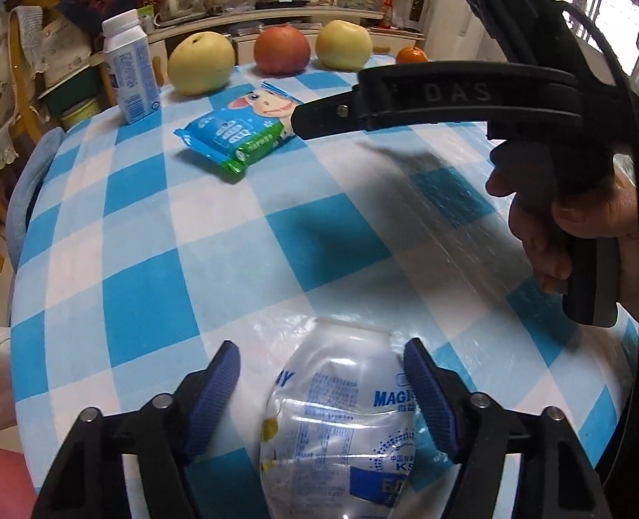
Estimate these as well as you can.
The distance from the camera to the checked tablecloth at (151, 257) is 14cm.
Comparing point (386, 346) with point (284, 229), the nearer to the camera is point (386, 346).
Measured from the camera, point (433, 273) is 15cm away.
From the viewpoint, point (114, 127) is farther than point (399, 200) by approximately 5cm.
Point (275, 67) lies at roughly 29cm from the camera.
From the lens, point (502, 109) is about 7cm away.
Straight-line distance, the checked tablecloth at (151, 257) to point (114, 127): 23cm.
